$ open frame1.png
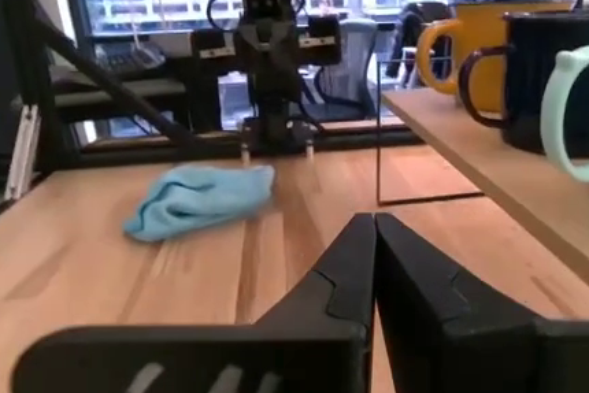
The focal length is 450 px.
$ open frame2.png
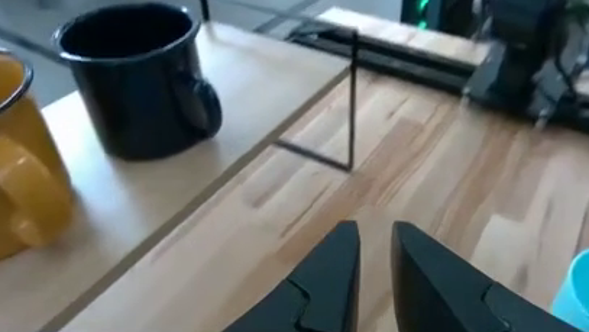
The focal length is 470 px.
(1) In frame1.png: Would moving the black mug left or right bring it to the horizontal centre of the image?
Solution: Left
